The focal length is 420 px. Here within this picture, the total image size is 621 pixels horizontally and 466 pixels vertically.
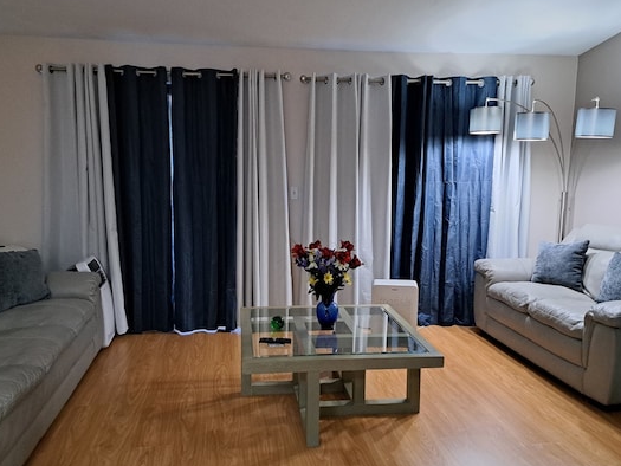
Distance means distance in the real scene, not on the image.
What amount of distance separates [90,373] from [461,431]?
240 cm

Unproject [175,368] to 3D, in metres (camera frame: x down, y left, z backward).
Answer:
(0.97, 0.96, -2.98)

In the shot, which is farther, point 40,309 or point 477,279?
point 477,279

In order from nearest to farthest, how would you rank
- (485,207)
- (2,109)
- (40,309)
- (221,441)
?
(221,441)
(40,309)
(2,109)
(485,207)

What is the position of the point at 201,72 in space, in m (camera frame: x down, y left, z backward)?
(-1.33, 0.91, -3.47)

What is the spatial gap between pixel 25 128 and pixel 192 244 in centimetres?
166

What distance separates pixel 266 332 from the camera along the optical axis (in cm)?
256

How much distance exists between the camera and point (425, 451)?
2.16 m

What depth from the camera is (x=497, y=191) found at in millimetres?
4010

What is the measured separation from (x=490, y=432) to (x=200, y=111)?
3.05m

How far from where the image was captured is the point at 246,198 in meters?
3.66

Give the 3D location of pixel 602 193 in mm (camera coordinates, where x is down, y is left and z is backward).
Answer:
(-344, -2527, -3830)

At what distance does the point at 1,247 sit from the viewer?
3018 mm

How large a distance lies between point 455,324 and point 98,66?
12.5ft

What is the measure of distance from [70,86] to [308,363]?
2893mm

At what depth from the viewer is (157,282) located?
360cm

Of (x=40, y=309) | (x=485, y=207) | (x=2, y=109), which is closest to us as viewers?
(x=40, y=309)

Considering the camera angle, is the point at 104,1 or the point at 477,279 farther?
the point at 477,279

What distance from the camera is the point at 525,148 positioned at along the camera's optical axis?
400 centimetres

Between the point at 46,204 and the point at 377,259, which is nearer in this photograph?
the point at 46,204

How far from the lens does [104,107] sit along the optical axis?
3.34 metres

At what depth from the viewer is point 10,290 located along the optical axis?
2.63m

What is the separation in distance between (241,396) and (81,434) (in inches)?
35.2
